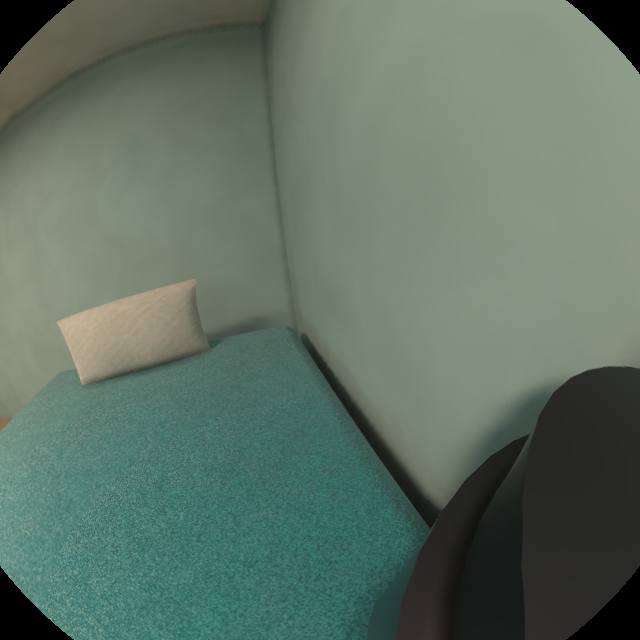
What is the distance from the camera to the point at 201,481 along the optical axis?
35.8 centimetres

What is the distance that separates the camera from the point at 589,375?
0.065 meters

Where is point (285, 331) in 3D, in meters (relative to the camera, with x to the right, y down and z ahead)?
(-0.156, 0.052, 1.090)

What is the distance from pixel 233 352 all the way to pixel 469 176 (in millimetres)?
936

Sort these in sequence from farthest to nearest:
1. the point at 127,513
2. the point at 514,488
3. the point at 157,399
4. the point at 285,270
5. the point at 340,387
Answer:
the point at 285,270, the point at 340,387, the point at 157,399, the point at 127,513, the point at 514,488

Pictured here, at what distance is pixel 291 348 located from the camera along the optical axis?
0.910m

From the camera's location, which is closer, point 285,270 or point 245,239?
point 245,239

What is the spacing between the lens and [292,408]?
1.878 feet

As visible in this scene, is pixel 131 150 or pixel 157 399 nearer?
pixel 157 399

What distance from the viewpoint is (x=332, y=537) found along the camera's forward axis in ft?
0.836

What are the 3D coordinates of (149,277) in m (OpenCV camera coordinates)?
(-0.964, -0.240, 1.128)

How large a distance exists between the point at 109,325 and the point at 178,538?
0.826 m

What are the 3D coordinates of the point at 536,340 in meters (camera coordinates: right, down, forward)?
(0.201, 0.019, 0.162)

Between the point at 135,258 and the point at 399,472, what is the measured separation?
1.540 m

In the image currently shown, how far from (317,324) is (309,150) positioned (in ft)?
2.102

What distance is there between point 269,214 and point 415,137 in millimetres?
1137

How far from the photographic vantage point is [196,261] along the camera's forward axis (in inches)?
47.06

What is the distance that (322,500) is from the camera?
32.3 cm

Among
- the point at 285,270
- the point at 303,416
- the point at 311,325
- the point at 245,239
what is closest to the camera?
the point at 303,416

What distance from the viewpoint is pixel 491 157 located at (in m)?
0.156

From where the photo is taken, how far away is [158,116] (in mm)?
841

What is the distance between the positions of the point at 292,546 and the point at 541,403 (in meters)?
0.365

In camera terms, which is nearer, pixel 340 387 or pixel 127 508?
pixel 127 508
